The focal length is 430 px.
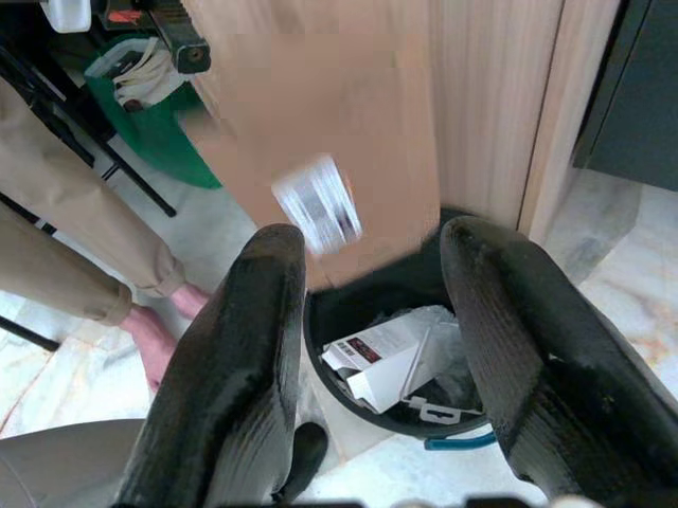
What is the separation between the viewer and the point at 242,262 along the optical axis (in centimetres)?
7.6

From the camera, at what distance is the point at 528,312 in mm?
63

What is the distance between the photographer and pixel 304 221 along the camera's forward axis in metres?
0.305

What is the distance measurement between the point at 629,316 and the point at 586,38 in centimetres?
61.1

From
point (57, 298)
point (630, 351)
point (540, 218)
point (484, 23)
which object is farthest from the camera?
point (57, 298)

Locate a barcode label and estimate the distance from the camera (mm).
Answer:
[315,204], 299 mm

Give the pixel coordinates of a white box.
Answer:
(371, 355)

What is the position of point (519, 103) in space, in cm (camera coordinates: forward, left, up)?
(37.8, -16.4, 13.0)

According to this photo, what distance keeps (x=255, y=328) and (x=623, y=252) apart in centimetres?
93.2

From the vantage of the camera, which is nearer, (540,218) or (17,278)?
(540,218)

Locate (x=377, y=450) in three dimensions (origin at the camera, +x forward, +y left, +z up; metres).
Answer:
(0.711, -0.071, -0.333)

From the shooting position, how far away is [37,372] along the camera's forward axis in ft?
3.459

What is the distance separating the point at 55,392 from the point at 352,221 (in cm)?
101.2

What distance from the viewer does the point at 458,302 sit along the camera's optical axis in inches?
3.59

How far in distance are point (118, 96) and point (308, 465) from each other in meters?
1.087

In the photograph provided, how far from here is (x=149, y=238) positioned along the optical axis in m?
0.789

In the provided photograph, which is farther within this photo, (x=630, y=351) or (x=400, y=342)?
(x=400, y=342)

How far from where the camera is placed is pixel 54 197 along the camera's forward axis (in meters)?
0.671

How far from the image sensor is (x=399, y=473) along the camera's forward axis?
0.682 meters
